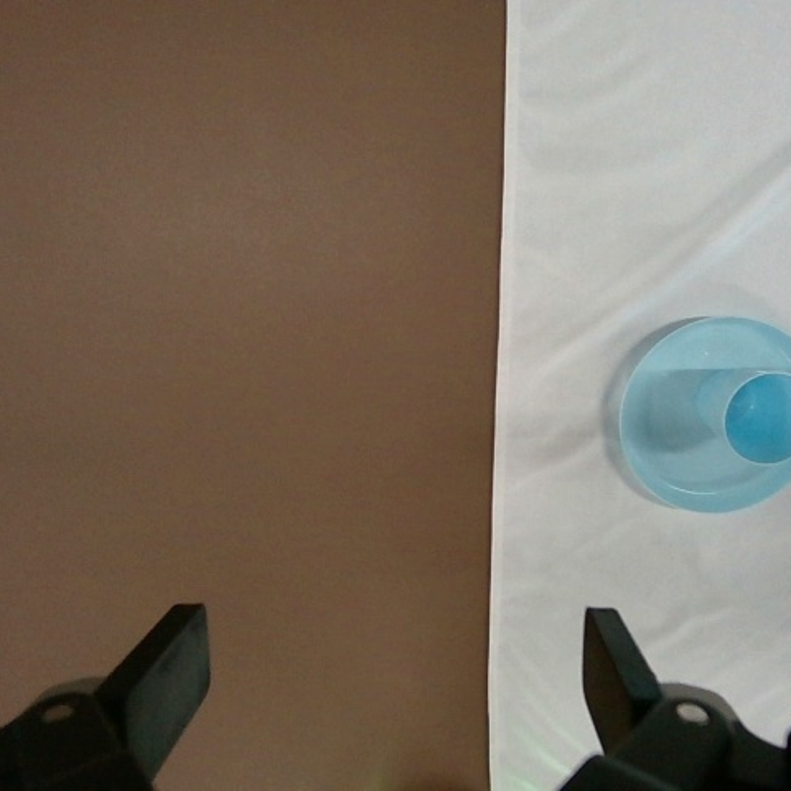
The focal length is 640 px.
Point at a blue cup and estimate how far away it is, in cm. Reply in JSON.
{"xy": [770, 417], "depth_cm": 54.6}
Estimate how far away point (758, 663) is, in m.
0.646
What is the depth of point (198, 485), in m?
0.620
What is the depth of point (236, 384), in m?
0.598
